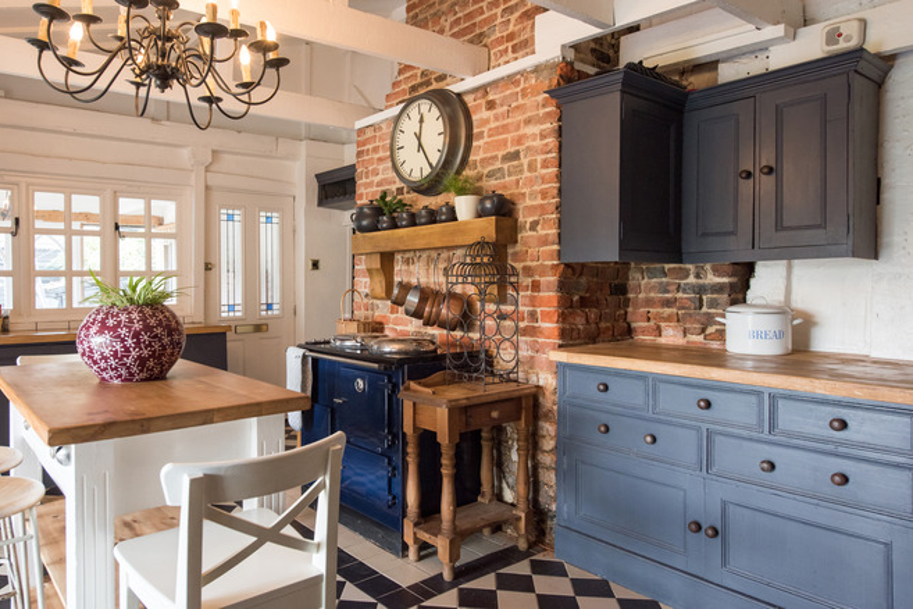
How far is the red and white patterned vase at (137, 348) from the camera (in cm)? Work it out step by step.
Edge pixels: (75, 343), (185, 343)
True size ≈ 37.8 cm
Size in pixels = 185 - 75 = 110 px
Focal length ≈ 620 px
Depth = focal length * true size / size in pixels = 620 * 37.8 / 110 = 213.1 cm
